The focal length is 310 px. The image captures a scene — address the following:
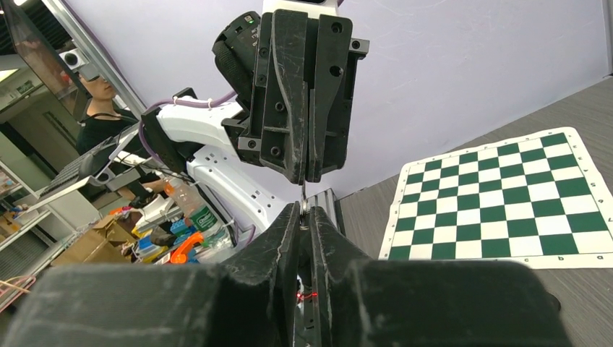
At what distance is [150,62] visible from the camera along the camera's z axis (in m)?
0.696

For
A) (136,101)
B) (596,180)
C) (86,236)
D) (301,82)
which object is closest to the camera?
(301,82)

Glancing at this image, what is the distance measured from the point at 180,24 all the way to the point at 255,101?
562mm

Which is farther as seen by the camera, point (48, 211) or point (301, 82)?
point (48, 211)

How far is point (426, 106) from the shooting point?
75.5cm

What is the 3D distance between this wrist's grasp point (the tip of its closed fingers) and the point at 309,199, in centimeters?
72.2

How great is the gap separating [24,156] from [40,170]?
0.232 meters

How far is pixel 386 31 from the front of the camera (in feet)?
2.228

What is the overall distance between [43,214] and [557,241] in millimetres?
4367

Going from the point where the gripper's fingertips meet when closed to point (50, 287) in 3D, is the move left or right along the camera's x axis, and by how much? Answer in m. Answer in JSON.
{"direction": "left", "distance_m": 0.024}

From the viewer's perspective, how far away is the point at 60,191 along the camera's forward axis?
680mm

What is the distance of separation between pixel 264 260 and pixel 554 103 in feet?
2.720

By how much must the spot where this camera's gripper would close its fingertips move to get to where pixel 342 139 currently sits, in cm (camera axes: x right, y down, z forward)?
(2.7, -4.2, 7.5)

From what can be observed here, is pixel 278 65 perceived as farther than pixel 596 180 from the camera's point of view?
No

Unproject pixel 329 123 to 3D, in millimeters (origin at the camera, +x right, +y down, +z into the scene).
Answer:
(15, -35, 216)

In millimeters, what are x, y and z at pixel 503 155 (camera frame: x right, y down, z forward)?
(389, -38, 618)

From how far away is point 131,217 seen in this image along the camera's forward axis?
3.118m

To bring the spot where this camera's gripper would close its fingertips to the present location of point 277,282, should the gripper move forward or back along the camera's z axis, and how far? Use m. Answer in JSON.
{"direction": "back", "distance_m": 0.079}

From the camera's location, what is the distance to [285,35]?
195 millimetres

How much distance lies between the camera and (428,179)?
67.5 centimetres

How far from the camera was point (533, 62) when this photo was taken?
2.330 ft

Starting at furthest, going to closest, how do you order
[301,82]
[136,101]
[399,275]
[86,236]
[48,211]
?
[48,211]
[86,236]
[136,101]
[301,82]
[399,275]

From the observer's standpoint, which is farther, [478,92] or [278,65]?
[478,92]

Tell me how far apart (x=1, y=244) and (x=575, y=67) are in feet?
14.192

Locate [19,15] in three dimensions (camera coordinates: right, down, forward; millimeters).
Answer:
(-580, -320, 625)

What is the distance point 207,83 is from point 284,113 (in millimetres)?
574

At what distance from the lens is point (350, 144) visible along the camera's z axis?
79.8cm
